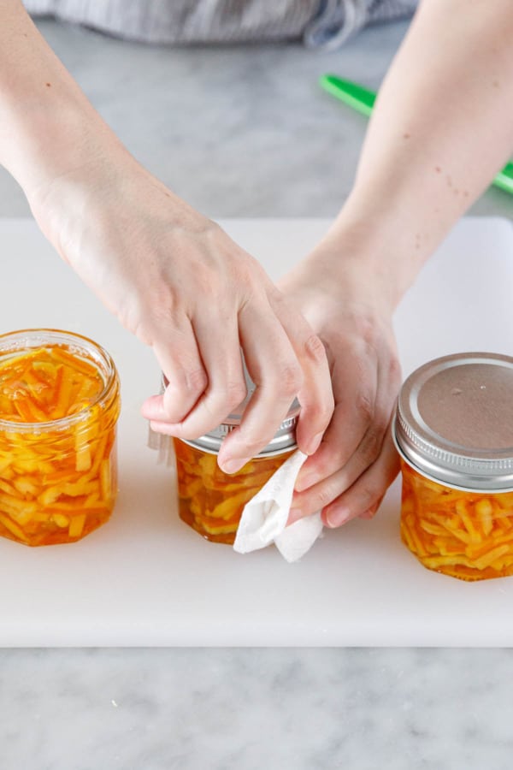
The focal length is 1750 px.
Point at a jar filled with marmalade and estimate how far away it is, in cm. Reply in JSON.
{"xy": [220, 488], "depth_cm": 95.4}
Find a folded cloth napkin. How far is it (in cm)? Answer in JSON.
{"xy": [276, 516], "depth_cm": 94.0}
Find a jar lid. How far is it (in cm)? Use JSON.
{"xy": [230, 424], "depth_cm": 92.3}
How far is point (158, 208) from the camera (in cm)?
87.3
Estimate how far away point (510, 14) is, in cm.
115.9
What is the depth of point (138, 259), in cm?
85.4
